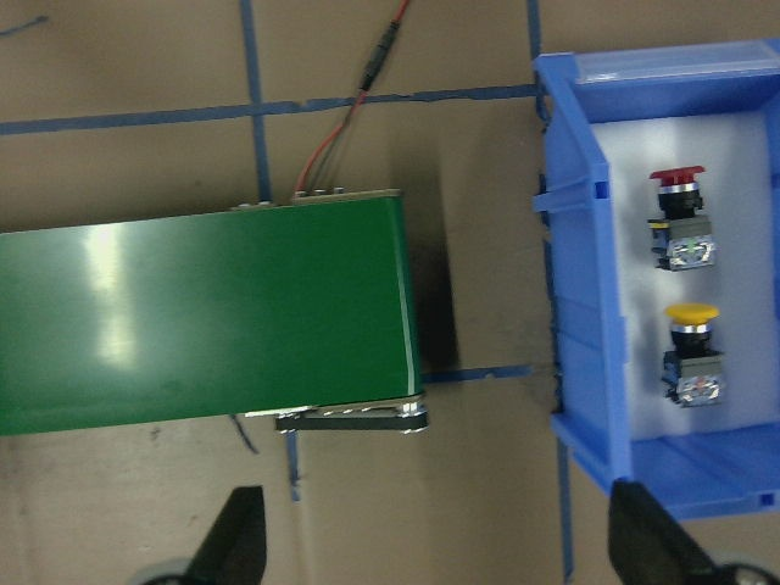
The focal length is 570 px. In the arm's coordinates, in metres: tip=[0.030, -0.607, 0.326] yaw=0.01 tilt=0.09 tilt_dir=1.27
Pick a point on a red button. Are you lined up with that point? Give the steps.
Red button: pixel (677, 206)
Going straight down, the gripper lands at: (401, 360)
Offset right in the picture: about 0.214 m
Offset up in the picture: about 0.110 m
Picture right, in the arm's axes = (cos(yaw), sin(yaw)) = (cos(0.01), sin(0.01)) = (1.000, 0.010)
Picture up, in the arm's axes = (-sin(yaw), cos(yaw)) = (-0.010, 1.000)
Move = offset right * picture right + offset up * picture up = 0.214 * (1.000, 0.010) + 0.110 * (-0.010, 1.000) = (0.213, 0.112) m
Target = tip + move = (0.030, -0.607) + (0.213, 0.112) = (0.243, -0.495) m
Distance to move = sqrt(0.213^2 + 0.112^2) = 0.241 m
Lined up (within 0.02 m)? 0.241 >= 0.02, so no
